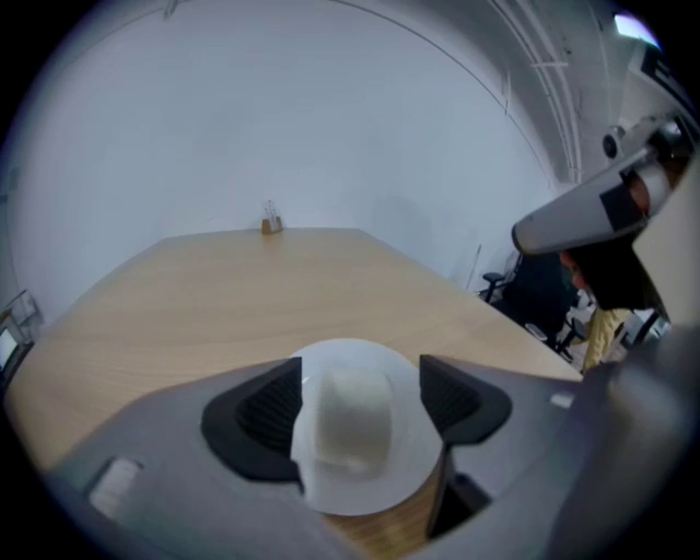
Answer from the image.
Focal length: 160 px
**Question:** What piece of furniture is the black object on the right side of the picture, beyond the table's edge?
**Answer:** An office chair

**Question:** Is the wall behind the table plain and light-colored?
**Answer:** Yes, it is.

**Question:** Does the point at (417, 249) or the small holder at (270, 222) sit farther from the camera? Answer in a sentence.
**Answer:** For the point at (417, 249) versus the small holder at (270, 222), the deeper object is the point at (417, 249).

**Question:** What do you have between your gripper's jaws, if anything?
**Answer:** A white, block-shaped object

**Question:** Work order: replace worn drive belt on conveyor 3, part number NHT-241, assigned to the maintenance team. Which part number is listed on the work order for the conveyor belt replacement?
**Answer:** The part number listed is NHT-241.

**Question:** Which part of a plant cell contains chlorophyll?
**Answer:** The chloroplast

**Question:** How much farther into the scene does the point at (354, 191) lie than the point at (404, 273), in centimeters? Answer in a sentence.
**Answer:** The depth of the point at (354, 191) minus the depth of the point at (404, 273) comes out to 35.5 centimetres.

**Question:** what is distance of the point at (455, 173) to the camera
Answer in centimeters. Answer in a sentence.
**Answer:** The z-distance from the camera to the point at (455, 173) is 89.8 centimetres.

